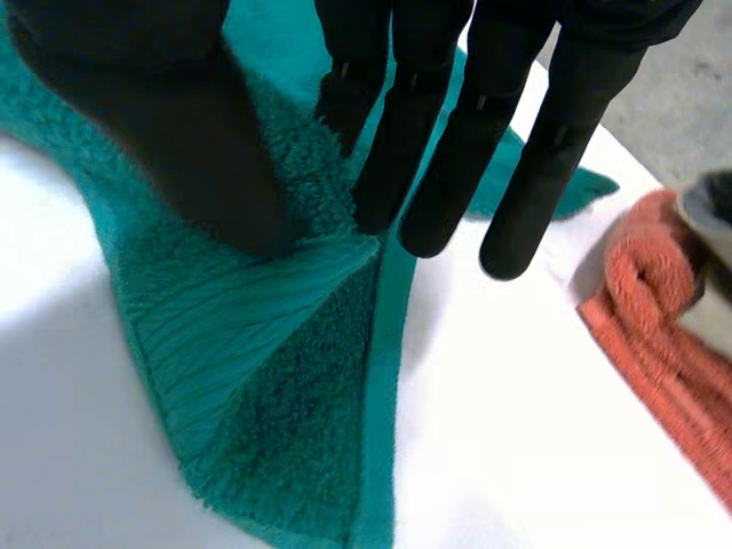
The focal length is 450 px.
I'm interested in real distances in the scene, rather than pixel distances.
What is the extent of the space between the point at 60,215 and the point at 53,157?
0.022m

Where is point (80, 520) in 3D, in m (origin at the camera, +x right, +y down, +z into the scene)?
(-0.064, 0.057, 0.101)

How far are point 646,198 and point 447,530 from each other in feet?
1.043

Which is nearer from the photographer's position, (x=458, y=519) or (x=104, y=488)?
(x=104, y=488)

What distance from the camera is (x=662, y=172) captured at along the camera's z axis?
21.71 inches

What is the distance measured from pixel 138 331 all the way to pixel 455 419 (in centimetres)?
11.7

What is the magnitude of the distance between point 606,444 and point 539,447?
1.94 inches

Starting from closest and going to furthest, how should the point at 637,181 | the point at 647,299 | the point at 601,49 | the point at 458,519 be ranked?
the point at 601,49, the point at 458,519, the point at 647,299, the point at 637,181

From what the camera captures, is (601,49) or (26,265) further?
(26,265)

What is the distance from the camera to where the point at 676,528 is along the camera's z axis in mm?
206

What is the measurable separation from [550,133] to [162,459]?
0.131 meters

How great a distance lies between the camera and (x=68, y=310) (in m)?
0.123

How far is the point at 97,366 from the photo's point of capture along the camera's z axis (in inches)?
4.71

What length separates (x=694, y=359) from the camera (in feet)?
0.737

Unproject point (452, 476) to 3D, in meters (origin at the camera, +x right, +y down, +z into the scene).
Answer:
(0.032, 0.073, 0.159)

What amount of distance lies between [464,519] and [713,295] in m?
0.160

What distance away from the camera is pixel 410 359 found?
0.177 meters

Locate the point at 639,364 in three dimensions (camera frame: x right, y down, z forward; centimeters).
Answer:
(15.1, 5.1, 24.3)

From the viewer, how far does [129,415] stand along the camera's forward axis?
4.62 inches

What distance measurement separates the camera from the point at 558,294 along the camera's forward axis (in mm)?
263

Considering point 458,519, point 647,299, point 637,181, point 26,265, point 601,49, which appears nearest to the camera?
point 601,49

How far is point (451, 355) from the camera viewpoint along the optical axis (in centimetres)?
19.0
